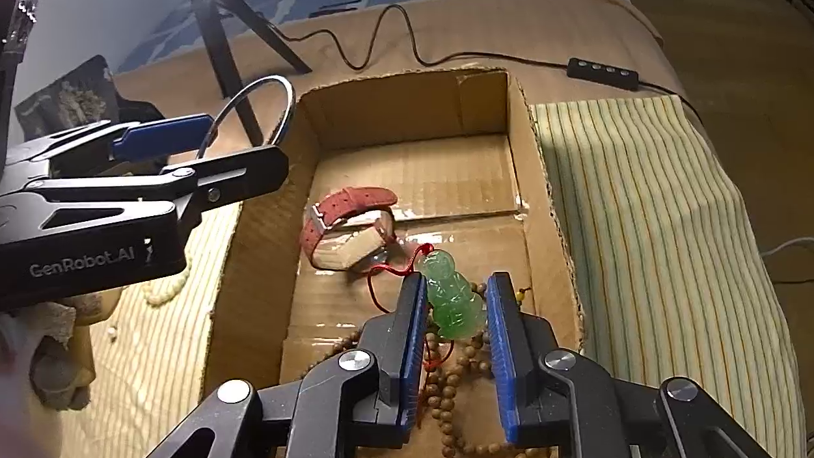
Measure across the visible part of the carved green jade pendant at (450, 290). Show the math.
Physical size: about 3.0 cm
Edges: (437, 249), (467, 339)
Size in pixels = sqrt((467 - 437)^2 + (339 - 249)^2) = 95 px
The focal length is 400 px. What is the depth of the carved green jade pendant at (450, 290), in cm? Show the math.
Distance = focal length * physical size / size in pixels = 400 * 3.0 / 95 = 12.6 cm
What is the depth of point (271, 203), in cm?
24.8
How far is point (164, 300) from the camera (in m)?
0.25
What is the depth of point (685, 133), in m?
0.29
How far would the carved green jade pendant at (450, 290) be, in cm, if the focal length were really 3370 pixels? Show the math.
Distance = focal length * physical size / size in pixels = 3370 * 3.0 / 95 = 106.4 cm
